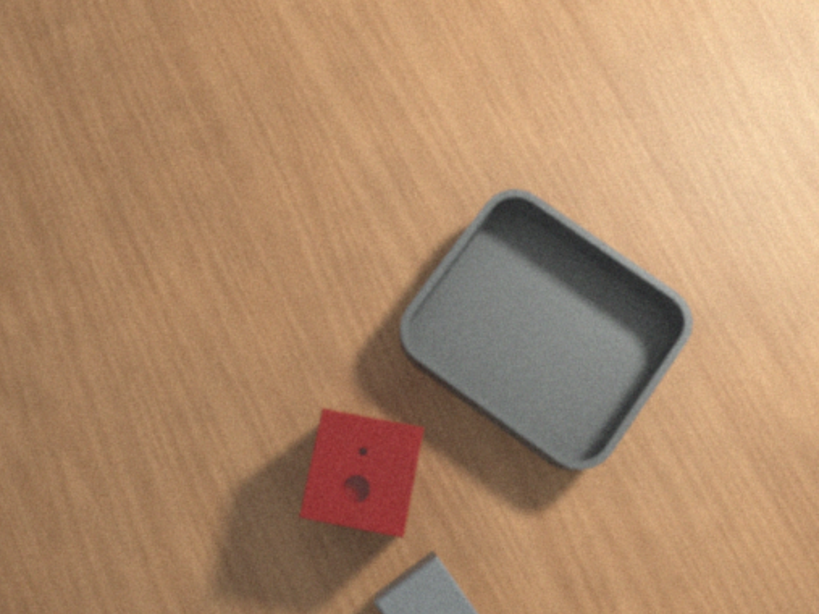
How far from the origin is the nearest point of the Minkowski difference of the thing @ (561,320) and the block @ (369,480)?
32 millimetres
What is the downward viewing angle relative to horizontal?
76°
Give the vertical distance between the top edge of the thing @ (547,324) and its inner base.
24 millimetres
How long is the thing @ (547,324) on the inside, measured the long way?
136 millimetres
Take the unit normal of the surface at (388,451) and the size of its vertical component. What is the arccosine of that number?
0°
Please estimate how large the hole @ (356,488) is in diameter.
15 millimetres
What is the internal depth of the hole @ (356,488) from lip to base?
6 millimetres
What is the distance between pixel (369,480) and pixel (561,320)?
161 millimetres
